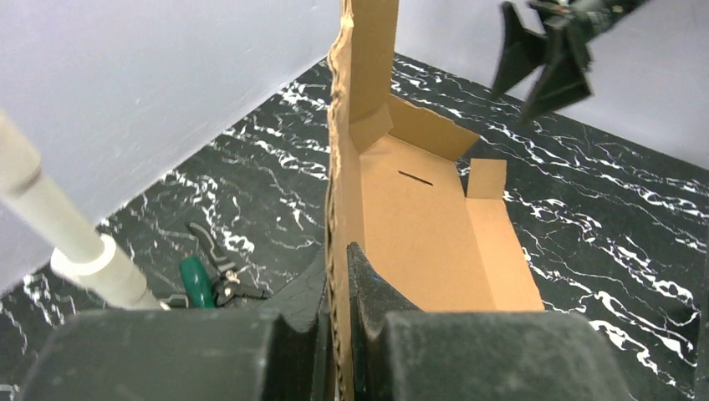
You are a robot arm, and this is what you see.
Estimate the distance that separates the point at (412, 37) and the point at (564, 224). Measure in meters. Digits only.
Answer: 0.496
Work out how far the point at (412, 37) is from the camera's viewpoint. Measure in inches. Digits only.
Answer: 30.3
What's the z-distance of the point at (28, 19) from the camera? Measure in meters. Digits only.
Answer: 0.342
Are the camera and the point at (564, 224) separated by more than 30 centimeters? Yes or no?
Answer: yes
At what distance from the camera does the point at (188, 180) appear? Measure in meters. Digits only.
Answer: 0.542
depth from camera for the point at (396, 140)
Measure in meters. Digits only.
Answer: 0.489
